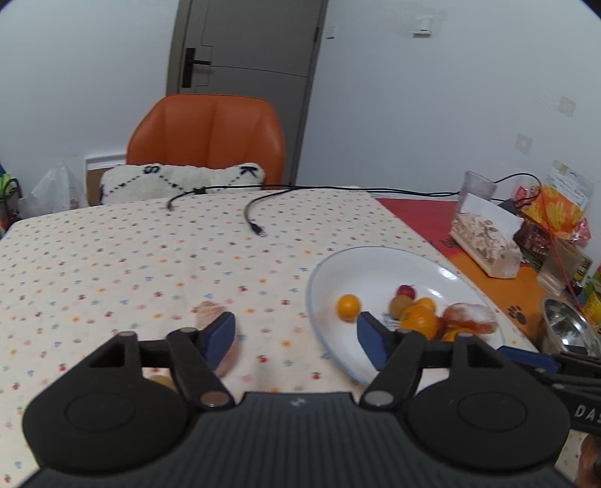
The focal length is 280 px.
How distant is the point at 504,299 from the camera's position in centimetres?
34.5

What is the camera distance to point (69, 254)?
0.880 ft

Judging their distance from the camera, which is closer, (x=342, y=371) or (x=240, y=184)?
(x=342, y=371)

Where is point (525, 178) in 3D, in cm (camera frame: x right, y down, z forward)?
(67.2, -21.3, 60.0)

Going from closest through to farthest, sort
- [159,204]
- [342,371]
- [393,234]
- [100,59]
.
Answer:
[342,371], [159,204], [393,234], [100,59]

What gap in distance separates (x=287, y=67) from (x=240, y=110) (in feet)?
3.194

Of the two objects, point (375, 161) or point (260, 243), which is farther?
point (375, 161)

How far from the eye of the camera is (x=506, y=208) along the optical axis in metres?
0.505

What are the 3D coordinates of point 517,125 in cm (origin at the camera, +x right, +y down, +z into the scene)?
(66.7, -38.1, 59.0)

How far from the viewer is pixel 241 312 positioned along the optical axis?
0.257 m

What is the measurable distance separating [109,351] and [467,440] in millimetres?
106

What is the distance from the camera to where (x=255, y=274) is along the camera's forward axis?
0.305 metres

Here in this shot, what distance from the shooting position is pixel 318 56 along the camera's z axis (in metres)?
1.441

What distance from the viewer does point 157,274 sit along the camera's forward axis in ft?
0.909

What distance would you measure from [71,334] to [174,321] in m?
0.106

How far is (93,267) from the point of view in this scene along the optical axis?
26.2 cm

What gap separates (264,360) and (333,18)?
71.52 inches

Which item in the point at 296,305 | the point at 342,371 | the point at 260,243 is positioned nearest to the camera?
the point at 342,371

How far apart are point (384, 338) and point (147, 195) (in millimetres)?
706

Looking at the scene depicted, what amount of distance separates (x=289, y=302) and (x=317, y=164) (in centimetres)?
147.4

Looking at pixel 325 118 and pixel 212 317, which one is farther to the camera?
pixel 325 118

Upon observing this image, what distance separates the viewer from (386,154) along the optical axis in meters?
1.136

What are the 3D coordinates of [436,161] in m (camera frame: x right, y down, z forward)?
(0.516, -0.334, 0.912)
